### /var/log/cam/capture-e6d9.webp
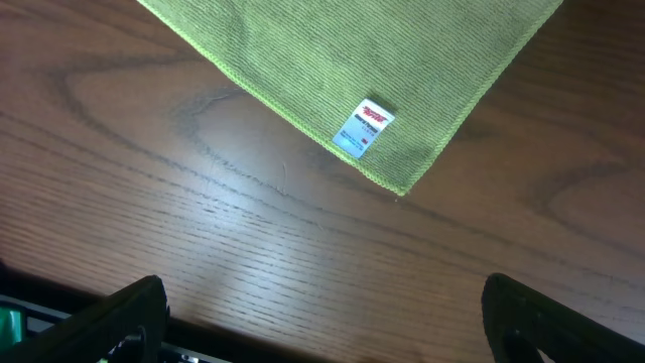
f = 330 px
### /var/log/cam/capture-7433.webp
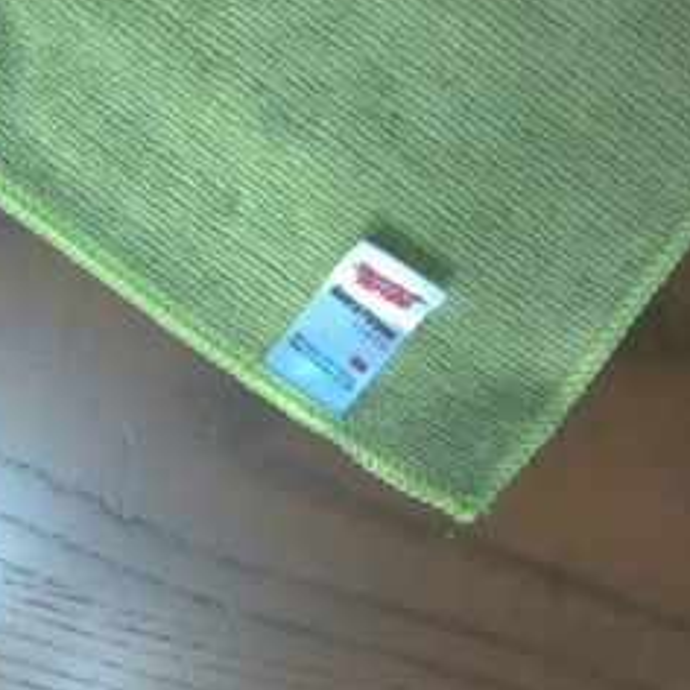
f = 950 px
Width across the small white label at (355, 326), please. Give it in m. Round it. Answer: I'd estimate 0.02 metres.
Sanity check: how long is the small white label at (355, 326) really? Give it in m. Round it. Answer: 0.03 metres end to end.
